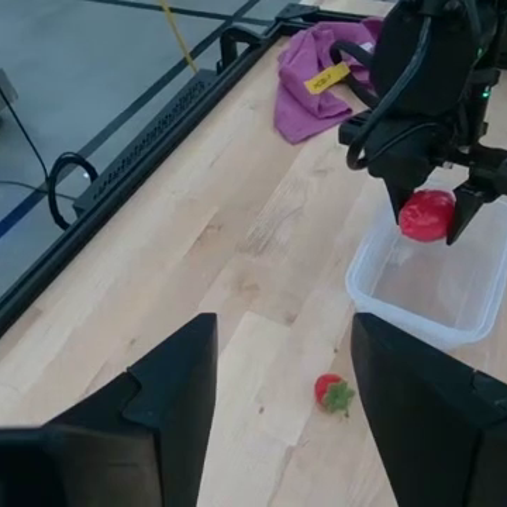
left or right: which way should the red fruit at pixel column 427, row 213 move to be centred horizontally in the shot? Format: JSON

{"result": "left"}

Is the red fruit at pixel column 427, row 213 less than 0.03 meters wide? Format: JSON

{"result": false}

